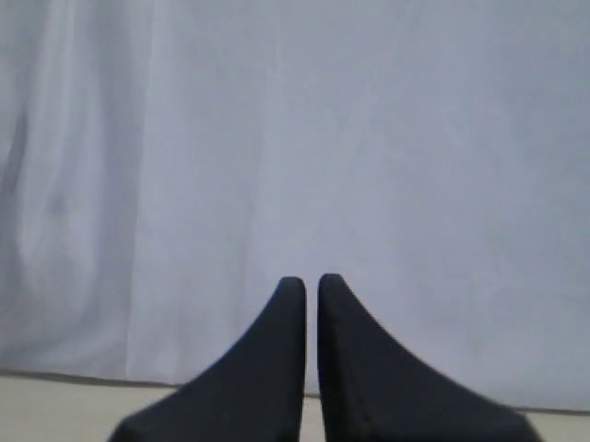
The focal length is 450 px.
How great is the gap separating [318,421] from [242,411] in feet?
2.139

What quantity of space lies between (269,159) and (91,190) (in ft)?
0.998

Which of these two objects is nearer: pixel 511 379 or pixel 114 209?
pixel 511 379

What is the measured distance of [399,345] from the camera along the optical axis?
0.081 metres

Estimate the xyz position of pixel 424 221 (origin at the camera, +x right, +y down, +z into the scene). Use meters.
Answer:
(0.190, 0.027, 0.662)

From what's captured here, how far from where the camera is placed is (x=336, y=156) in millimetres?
675

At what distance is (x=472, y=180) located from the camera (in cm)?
64.8

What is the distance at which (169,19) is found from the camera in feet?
2.307

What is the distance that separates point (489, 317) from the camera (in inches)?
25.63

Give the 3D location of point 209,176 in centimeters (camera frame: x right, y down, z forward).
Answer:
(-13.2, -4.1, 71.0)

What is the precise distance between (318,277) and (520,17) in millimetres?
460

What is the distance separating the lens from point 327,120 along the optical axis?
2.208ft

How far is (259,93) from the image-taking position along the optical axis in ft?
2.251

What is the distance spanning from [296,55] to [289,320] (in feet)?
2.073

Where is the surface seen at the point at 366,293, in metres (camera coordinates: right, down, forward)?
(0.109, 0.136, 0.682)

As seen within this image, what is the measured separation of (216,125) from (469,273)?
0.435m

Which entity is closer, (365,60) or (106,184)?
(365,60)

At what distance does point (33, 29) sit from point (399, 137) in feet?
1.969

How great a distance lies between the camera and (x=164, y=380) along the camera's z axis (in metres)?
0.756

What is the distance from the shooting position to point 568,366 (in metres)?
0.629
